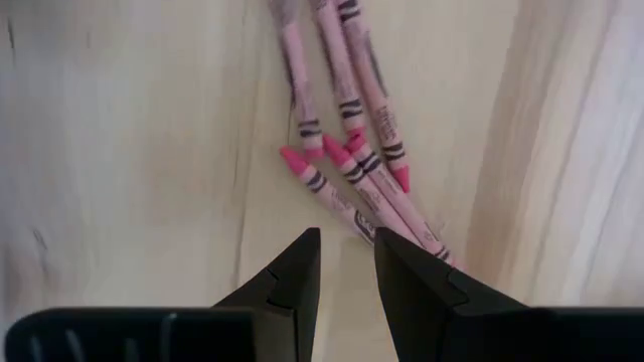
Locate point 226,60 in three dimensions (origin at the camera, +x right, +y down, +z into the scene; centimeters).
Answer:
(-3.7, -4.8, 12.8)

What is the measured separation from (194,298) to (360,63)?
0.125 meters

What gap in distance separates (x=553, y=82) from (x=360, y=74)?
0.334 feet

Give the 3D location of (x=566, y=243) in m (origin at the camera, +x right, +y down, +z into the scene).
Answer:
(0.139, 0.034, 0.182)

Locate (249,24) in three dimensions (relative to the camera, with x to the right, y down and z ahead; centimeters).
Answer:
(-2.8, -6.2, 12.7)

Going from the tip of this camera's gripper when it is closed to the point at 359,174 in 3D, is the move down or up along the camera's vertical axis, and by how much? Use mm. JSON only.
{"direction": "up", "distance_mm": 22}

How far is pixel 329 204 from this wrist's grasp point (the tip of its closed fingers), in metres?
0.036

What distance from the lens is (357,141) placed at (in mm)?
138

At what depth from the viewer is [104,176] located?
0.421 ft

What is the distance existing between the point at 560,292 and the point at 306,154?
0.173 m

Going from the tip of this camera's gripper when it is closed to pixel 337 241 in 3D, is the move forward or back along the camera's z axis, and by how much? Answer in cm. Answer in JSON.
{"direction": "forward", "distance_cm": 4.5}

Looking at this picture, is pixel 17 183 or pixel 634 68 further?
pixel 634 68

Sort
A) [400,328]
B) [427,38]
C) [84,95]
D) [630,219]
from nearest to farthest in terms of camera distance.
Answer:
[400,328] < [84,95] < [427,38] < [630,219]

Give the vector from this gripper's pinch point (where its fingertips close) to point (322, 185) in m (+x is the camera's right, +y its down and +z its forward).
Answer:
(-0.009, -0.018, 0.030)

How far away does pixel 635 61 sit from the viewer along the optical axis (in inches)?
6.50

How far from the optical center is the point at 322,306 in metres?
0.159

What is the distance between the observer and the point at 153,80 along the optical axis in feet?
0.409

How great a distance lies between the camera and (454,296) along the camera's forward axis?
6.2 cm

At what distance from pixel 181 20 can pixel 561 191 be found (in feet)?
0.659

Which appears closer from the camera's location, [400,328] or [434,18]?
[400,328]

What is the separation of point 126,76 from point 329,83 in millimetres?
79

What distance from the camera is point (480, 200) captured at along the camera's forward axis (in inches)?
6.48

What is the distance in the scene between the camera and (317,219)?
150 mm

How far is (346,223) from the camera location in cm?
14.8

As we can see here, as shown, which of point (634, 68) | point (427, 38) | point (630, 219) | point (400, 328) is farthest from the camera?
point (630, 219)

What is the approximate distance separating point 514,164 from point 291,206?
0.377 feet
